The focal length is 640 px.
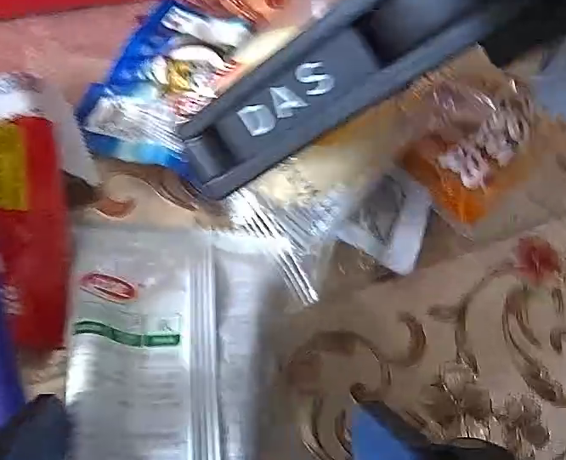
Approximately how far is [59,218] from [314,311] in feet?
0.292

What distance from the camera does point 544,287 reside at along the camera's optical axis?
9.70 inches

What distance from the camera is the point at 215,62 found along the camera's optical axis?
243 mm

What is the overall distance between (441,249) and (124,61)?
147 millimetres

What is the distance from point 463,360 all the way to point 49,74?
19.6 cm

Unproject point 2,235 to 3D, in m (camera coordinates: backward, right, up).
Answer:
(-0.170, -0.081, -0.001)

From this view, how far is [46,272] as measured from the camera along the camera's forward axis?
17.9cm

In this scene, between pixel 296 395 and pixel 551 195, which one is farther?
pixel 551 195

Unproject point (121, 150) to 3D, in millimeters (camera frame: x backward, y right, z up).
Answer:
(-221, -57, 29)

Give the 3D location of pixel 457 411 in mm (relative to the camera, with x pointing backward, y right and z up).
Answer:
(-205, 61, -61)

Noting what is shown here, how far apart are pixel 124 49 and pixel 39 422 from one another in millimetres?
176

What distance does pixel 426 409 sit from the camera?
7.99 inches

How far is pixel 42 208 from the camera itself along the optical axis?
0.184m

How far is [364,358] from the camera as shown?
0.207m

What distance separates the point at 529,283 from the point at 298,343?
105mm

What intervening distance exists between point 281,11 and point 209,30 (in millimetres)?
40

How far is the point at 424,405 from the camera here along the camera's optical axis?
20.4 centimetres

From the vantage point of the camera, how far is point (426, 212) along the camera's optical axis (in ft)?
0.759

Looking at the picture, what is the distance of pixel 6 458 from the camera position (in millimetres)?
96
